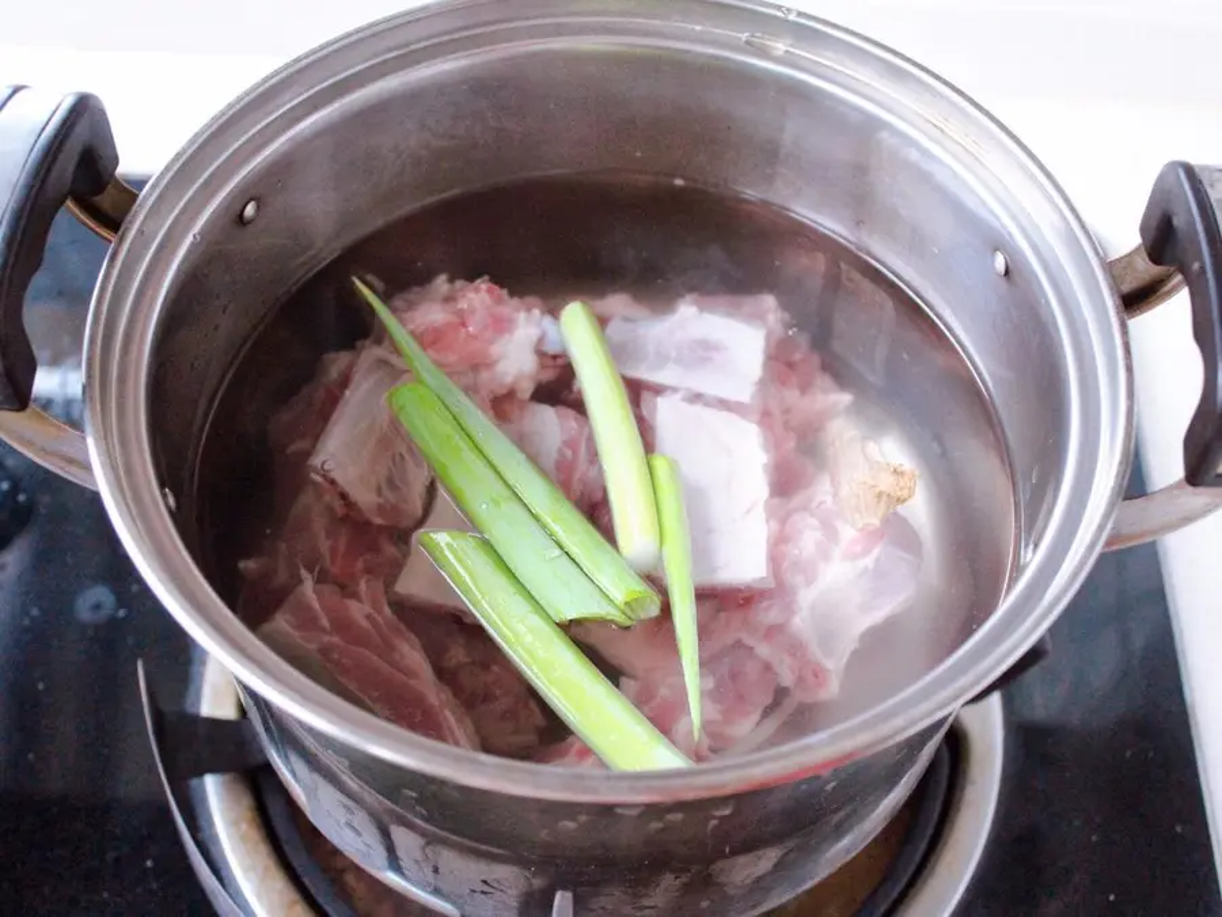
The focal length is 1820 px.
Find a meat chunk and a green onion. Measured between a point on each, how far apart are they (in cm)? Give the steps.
Meat chunk: pixel (824, 590), depth ≈ 51.2 cm
Green onion: pixel (526, 478), depth ≈ 50.3 cm
Difference across the image ≈ 8.9 cm
Depth difference = 51.2 - 50.3 = 0.9 cm
Straight-line distance = sqrt(difference across the image^2 + depth difference^2) = sqrt(8.9^2 + 0.9^2) = 8.9 cm
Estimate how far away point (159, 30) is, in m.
0.606
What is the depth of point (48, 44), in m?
0.604
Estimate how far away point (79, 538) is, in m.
0.543
